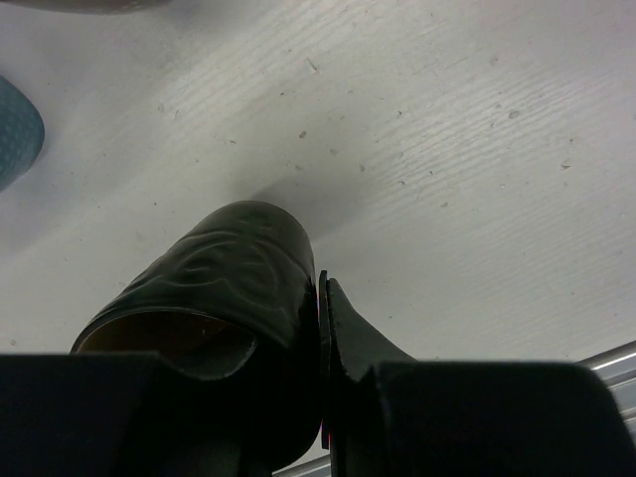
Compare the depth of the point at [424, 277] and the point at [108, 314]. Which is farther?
Farther: the point at [424, 277]
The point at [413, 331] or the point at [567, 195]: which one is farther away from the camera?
The point at [413, 331] is further.
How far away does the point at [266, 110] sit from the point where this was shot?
The camera is 175 mm from the point at [266, 110].
